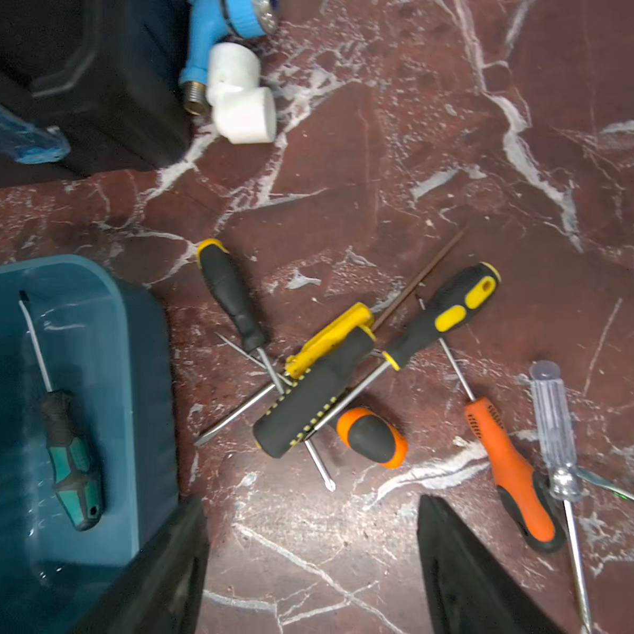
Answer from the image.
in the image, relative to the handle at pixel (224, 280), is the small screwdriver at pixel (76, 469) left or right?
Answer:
Left.
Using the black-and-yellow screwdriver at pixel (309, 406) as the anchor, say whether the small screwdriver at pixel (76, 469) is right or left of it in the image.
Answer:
Left.
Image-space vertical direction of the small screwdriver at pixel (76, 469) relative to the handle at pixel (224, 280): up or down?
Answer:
Down.
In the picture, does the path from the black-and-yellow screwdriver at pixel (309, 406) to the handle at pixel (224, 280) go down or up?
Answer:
Up.
